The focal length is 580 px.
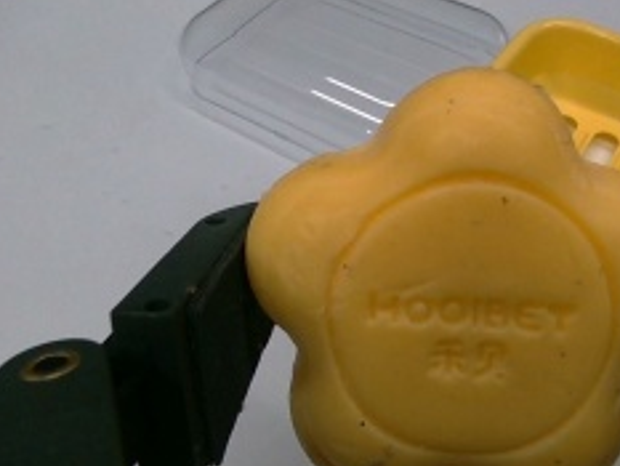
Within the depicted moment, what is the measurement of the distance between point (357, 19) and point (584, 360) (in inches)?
9.96

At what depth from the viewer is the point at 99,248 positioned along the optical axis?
0.226 metres

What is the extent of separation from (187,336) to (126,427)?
0.036 feet

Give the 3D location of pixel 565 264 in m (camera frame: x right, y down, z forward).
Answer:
(0.030, 0.004, 0.064)

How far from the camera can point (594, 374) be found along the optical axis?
0.217 feet

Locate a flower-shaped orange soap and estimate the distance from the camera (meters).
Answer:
(472, 288), 0.066 meters

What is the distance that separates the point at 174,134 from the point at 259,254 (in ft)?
0.630

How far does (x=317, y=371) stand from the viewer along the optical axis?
73mm

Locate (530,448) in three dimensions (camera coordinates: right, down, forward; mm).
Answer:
(27, 27, 68)

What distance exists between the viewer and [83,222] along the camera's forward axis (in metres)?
0.235

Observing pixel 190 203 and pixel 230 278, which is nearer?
pixel 230 278

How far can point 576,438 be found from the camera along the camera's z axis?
0.067 meters

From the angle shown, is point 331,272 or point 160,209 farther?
point 160,209

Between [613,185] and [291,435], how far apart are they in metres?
0.133

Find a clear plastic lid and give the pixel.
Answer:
(339,49)

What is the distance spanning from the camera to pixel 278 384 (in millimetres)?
184

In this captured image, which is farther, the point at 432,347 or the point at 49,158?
the point at 49,158

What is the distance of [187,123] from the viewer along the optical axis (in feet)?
0.848

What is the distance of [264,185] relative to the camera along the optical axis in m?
0.232
